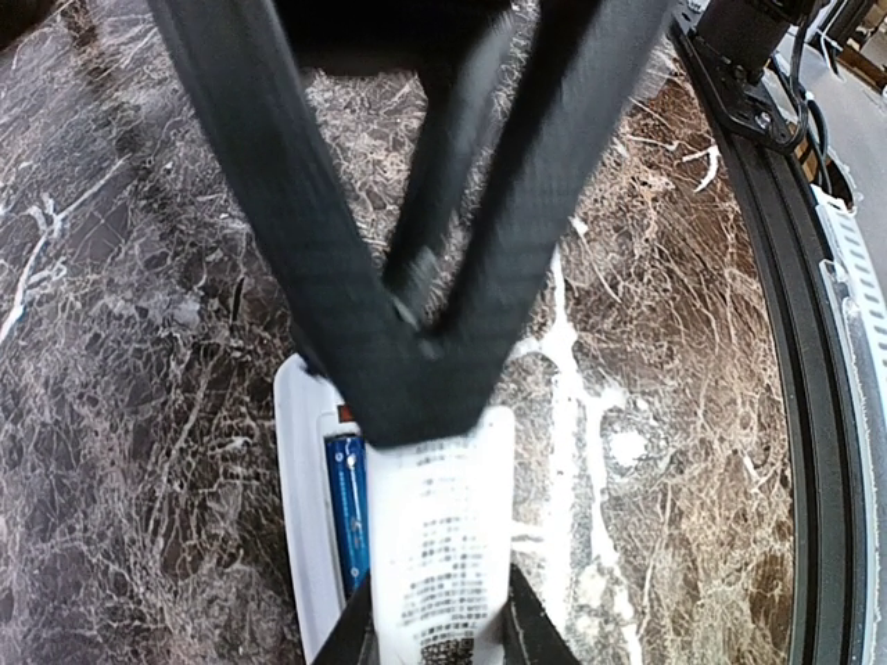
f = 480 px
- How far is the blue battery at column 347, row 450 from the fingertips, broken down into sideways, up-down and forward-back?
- left 0.025 m, up 0.009 m and forward 0.036 m
